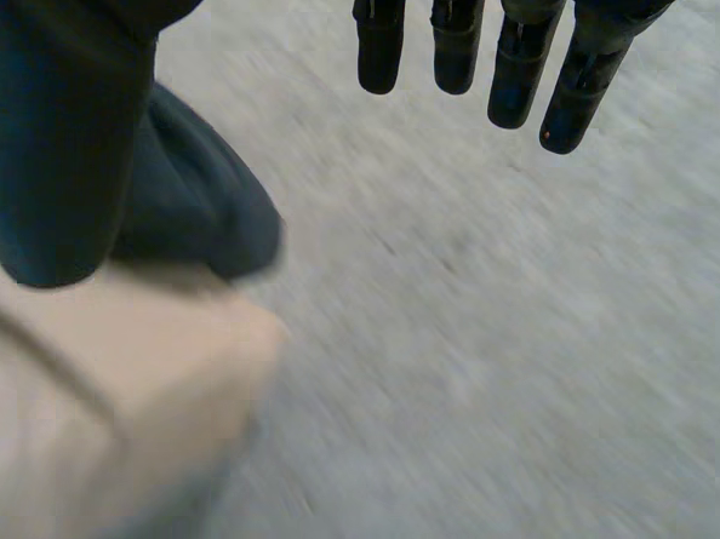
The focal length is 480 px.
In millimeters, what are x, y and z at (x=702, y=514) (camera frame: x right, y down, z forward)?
(395, 283, 550)

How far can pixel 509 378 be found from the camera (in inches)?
22.52

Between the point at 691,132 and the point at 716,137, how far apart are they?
2.8 cm

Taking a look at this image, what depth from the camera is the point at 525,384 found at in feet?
1.870

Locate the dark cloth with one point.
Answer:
[209,221]

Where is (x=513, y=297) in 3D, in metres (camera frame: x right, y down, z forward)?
(0.183, 0.033, 0.570)

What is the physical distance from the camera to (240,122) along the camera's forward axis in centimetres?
60.1

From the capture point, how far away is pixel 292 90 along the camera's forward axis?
23.41 inches

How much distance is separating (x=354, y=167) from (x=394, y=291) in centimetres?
16.0

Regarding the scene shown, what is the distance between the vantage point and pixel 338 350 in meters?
0.593

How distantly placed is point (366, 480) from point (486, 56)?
539 millimetres

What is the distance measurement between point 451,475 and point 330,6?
0.598m

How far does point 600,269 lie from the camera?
1.836 ft

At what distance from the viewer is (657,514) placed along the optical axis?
21.88 inches

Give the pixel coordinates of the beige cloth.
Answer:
(112, 396)

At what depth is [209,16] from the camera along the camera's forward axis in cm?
60.4
